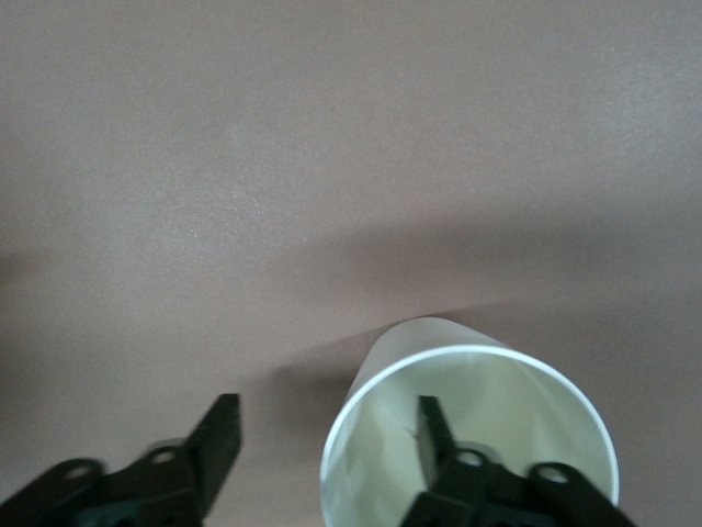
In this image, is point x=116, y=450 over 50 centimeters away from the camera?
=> no
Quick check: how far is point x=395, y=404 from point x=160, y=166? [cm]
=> 15.0 centimeters
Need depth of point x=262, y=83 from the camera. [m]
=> 0.184 meters
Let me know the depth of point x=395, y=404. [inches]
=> 7.5 inches
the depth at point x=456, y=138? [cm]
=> 18.3 centimeters
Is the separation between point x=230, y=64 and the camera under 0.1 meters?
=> no
